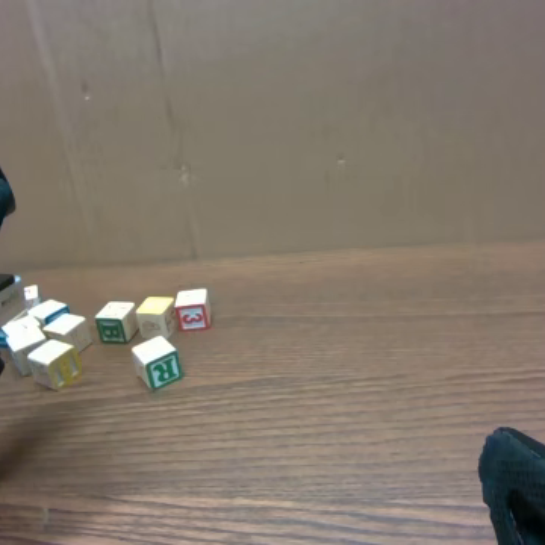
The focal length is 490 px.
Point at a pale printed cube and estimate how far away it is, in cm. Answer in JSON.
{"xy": [55, 362], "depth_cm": 42.2}
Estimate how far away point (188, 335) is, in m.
0.481
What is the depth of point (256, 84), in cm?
54.6
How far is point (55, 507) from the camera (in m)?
0.313
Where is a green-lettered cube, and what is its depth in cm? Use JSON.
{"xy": [155, 353], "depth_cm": 40.8}
